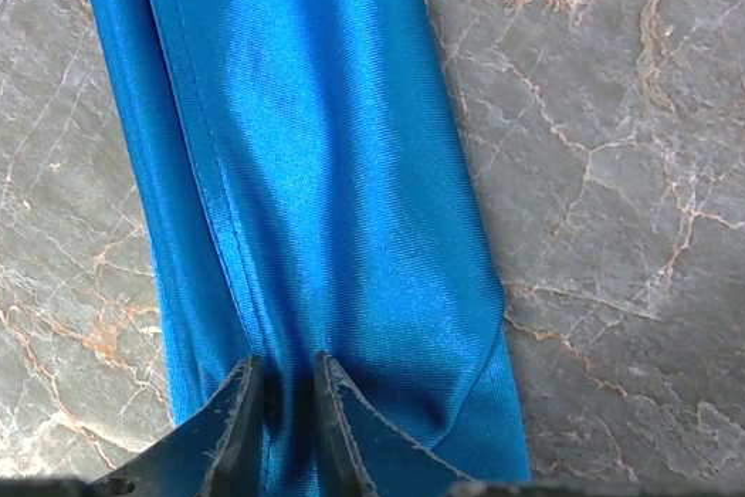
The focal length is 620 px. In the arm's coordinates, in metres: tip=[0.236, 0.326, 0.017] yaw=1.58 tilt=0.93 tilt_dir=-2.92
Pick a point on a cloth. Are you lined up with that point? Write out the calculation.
Cloth: pixel (321, 253)
Going straight down, the gripper lands at: (288, 370)
Error right in the picture ≈ 0.008 m
Error up in the picture ≈ 0.028 m
Picture right, in the arm's axes = (cos(yaw), sin(yaw)) = (cos(1.58), sin(1.58)) = (-0.009, 1.000)
Picture up, in the arm's axes = (-sin(yaw), cos(yaw)) = (-1.000, -0.009)
Move = error right × picture right + error up × picture up = 0.008 × (-0.009, 1.000) + 0.028 × (-1.000, -0.009) = (-0.028, 0.008) m
Goal = tip + move = (0.236, 0.326) + (-0.028, 0.008) = (0.208, 0.334) m
Distance to move = √((-0.028)² + 0.008²) = 0.029 m
Lined up (within 0.02 m)? 0.029 ≥ 0.02, so no
